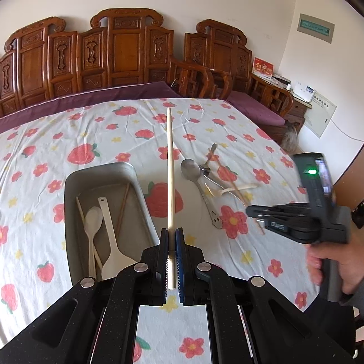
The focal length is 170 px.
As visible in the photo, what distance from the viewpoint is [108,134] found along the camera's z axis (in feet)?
1.386

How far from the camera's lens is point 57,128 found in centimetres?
41.6

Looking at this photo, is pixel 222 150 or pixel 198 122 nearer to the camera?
pixel 222 150

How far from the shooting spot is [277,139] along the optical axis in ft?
4.066

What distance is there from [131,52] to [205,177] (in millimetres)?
1135

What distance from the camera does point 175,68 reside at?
1.017 meters

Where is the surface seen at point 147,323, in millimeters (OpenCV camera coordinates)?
(-42, 187, 167)

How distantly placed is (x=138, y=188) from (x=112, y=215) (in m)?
0.065

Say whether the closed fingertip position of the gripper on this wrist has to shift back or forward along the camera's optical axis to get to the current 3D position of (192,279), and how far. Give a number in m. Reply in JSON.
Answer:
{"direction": "back", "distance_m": 0.056}

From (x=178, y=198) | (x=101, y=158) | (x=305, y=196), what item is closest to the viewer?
(x=178, y=198)

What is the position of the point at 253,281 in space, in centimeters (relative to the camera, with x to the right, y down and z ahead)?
(3.3, 4.5, 6.5)

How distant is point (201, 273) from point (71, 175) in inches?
10.31

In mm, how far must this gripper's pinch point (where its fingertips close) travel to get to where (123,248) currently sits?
146

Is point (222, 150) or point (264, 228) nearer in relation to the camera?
point (264, 228)

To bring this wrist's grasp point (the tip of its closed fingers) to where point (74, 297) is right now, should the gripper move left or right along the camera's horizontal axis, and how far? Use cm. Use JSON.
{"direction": "left", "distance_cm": 3.6}

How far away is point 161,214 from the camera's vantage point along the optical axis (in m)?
0.290

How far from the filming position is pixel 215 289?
62 mm

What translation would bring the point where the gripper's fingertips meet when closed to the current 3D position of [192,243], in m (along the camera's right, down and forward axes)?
(0.025, 0.057, 0.134)

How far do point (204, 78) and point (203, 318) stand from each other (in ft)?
2.992

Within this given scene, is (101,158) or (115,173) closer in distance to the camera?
(115,173)

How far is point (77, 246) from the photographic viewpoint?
0.677 ft

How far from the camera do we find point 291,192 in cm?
39.8

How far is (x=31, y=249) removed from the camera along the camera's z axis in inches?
7.40

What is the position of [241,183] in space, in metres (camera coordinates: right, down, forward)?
(0.135, 0.003, 0.378)

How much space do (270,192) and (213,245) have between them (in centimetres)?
21.3

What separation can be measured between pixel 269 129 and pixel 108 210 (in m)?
1.204

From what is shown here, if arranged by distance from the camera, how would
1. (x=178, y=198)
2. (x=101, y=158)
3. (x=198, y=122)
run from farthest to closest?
(x=198, y=122) → (x=101, y=158) → (x=178, y=198)
